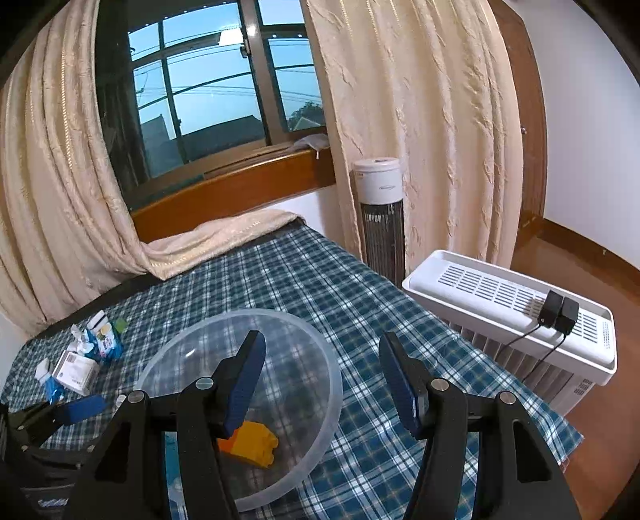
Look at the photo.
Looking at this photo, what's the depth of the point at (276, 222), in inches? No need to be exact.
23 inches.
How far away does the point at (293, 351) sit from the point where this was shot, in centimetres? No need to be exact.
26 centimetres.
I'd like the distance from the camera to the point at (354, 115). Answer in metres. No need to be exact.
0.53 metres.
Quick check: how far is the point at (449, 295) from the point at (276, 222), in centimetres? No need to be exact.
43 centimetres.
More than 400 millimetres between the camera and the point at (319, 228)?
Yep.
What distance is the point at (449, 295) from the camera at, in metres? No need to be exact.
0.46 metres.
